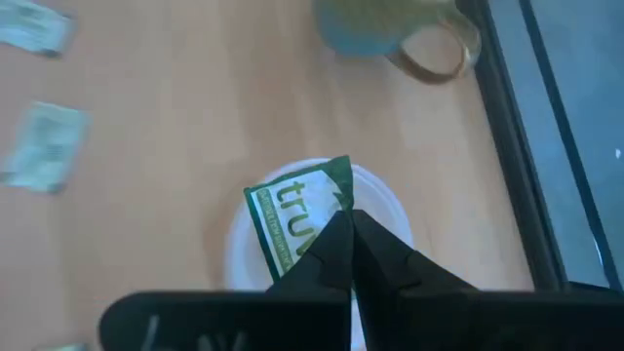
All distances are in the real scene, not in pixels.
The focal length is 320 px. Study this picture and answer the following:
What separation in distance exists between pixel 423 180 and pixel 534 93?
4.961ft

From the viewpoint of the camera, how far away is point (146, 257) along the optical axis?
227 millimetres

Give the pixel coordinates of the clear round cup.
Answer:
(391, 211)

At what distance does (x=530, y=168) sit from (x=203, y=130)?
0.302 meters

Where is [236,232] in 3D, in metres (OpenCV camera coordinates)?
(-0.038, 0.030, 0.163)

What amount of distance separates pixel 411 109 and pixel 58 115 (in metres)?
0.286

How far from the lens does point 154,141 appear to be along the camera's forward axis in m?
0.238

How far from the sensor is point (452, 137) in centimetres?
30.5

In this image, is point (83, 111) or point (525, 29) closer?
point (83, 111)

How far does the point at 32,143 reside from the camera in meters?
0.217

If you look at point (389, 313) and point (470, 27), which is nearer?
point (389, 313)

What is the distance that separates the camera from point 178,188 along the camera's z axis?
23.8cm

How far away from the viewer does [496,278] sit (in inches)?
11.79

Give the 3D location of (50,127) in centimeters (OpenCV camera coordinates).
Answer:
(-18.3, -3.3, 22.1)

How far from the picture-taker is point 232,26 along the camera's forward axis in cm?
26.3

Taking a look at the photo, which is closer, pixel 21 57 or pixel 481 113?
pixel 21 57

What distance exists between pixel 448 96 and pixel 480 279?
0.178 metres

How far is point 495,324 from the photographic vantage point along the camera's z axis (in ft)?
0.114
